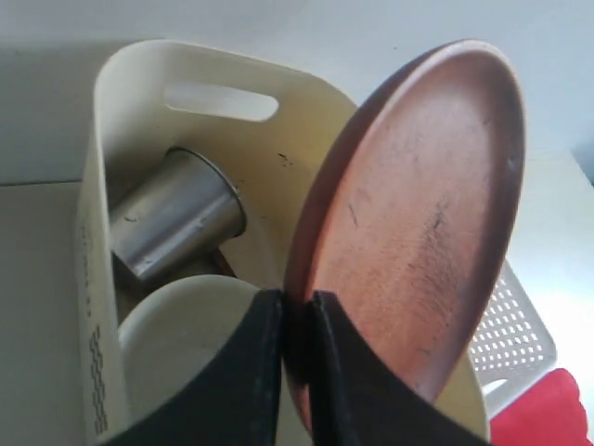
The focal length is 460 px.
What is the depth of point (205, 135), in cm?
32.2
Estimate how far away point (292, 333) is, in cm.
9.3
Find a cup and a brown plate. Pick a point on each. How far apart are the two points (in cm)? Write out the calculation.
Cup: pixel (176, 215), depth ≈ 28.6 cm
Brown plate: pixel (417, 204), depth ≈ 16.5 cm
Gap in the image plane ≈ 11.8 cm
Depth gap = 28.6 - 16.5 = 12.1 cm
Distance = √(gap in the image plane² + depth gap²) = √(11.8² + 12.1²) = 16.9 cm
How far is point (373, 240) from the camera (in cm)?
15.0
